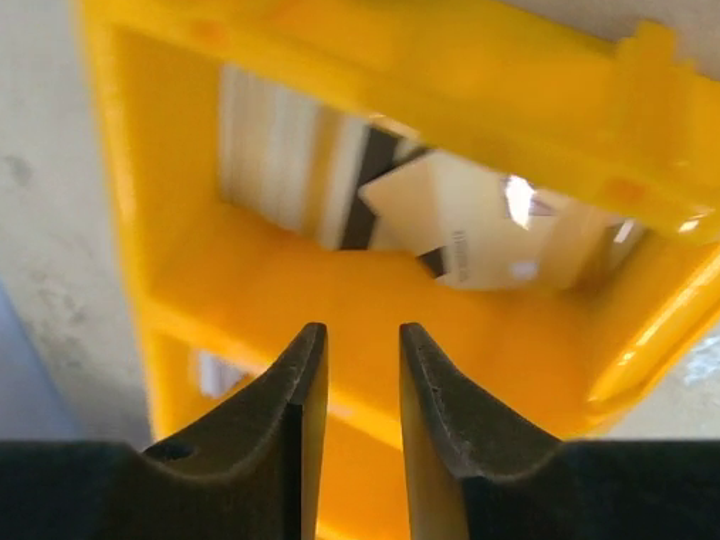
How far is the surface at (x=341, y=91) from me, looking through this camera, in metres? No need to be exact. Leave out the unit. 0.12
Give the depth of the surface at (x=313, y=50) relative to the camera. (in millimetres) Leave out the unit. 122
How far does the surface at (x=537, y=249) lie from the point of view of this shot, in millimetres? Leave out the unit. 215
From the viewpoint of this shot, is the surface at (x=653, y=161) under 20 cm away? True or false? true
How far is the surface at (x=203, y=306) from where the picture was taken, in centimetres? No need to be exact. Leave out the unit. 21
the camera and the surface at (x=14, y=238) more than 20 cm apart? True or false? true
